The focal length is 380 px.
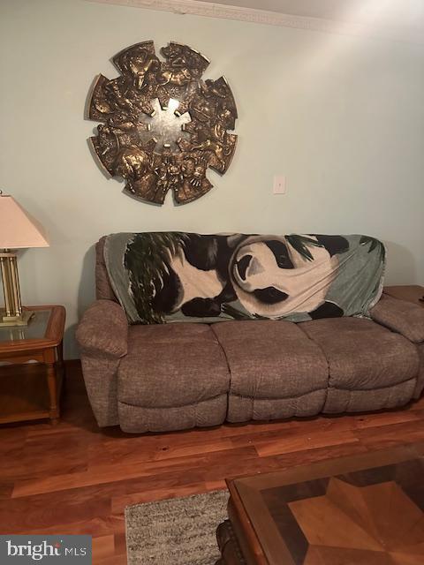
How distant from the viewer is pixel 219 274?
239 cm

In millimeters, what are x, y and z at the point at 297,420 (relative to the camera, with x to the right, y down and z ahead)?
(476, 772, 2109)

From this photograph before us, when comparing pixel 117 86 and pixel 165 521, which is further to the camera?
pixel 117 86

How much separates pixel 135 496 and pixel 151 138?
1.99 metres

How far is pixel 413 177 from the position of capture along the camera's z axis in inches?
116

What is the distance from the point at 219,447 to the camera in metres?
1.89

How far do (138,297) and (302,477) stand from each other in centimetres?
142

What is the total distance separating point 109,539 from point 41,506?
34 centimetres

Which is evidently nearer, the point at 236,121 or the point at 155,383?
the point at 155,383

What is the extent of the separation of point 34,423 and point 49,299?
2.68ft

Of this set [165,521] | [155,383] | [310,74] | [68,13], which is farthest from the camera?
[310,74]

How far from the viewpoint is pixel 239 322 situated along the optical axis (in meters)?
2.35

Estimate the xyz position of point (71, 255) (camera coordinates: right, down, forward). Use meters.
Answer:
(-0.92, -0.18, 2.49)

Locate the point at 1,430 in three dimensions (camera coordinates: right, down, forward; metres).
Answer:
(-1.10, 0.77, 1.97)

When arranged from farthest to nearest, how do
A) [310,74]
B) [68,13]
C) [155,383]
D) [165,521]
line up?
1. [310,74]
2. [68,13]
3. [155,383]
4. [165,521]

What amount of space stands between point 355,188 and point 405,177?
43 centimetres

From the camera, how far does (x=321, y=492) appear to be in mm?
1097

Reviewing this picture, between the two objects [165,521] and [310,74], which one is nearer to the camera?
[165,521]

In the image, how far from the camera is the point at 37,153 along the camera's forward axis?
7.50ft

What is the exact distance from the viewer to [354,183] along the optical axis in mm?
2824

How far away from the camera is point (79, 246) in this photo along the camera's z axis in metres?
2.48

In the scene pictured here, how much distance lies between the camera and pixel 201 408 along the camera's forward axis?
1890 millimetres

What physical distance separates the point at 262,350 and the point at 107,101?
1.74 m
